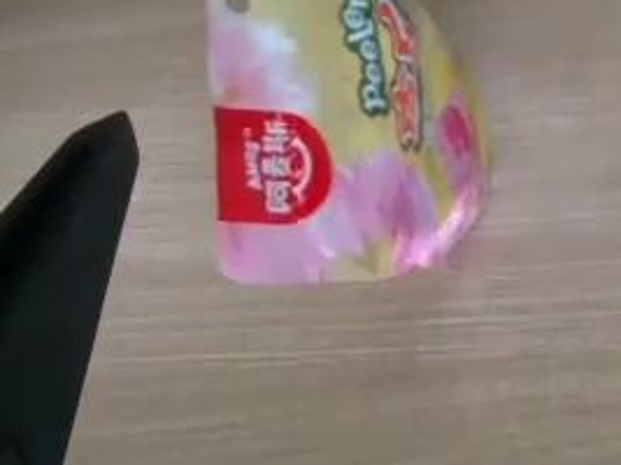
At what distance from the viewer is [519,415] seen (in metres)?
0.373

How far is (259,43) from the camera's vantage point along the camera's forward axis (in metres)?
0.224

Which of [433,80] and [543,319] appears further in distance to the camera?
[543,319]

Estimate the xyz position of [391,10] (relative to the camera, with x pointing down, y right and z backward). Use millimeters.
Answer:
(-79, 30, -263)

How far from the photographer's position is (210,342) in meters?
0.417

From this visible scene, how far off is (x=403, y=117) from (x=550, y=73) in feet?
0.546

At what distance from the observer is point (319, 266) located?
22.3 cm

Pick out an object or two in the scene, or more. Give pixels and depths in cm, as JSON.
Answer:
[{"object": "snack pouch", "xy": [326, 59], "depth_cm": 23.4}]

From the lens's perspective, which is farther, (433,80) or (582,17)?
(582,17)

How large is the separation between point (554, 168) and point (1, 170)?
1.045 feet

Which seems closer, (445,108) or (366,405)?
(445,108)

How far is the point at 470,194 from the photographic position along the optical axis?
0.348 m

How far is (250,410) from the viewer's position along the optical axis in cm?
40.7

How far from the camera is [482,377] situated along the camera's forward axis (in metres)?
0.380

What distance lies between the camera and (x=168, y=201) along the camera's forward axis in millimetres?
433

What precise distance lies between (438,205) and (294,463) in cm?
17.3

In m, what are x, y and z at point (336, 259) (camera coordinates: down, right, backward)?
(0.007, 0.008, -0.225)

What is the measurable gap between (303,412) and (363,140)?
0.666 feet
